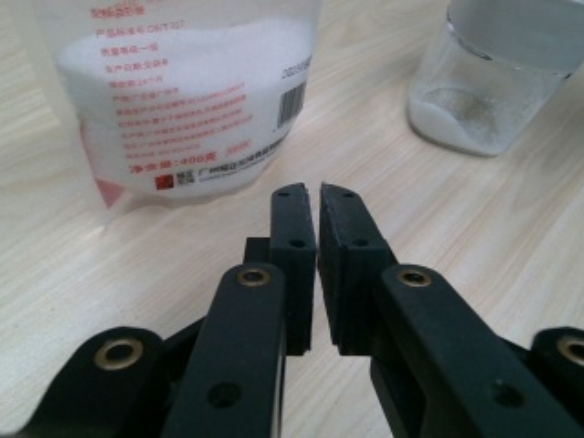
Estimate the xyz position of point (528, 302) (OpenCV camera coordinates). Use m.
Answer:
(0.123, 0.043, 0.207)

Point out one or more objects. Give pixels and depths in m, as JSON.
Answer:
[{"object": "jar", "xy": [491, 83], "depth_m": 0.234}]

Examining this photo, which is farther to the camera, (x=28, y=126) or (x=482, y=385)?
(x=28, y=126)

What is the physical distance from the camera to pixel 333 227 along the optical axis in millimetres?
93

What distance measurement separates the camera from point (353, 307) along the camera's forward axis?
0.084m

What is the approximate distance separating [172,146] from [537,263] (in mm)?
204

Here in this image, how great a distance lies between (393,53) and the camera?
12.86 inches

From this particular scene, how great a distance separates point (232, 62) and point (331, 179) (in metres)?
0.102

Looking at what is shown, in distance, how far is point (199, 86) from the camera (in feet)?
0.483

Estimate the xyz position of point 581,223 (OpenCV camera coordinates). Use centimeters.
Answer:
(18.1, 0.3, 24.8)

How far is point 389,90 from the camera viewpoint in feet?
0.971

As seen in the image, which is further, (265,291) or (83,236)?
(83,236)

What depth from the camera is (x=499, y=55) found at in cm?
22.2

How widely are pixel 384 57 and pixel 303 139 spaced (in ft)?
0.420

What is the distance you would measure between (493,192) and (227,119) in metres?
0.177

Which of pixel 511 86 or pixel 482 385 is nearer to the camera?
pixel 482 385

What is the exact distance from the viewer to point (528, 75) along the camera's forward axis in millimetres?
220

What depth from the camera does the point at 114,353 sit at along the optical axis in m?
0.060
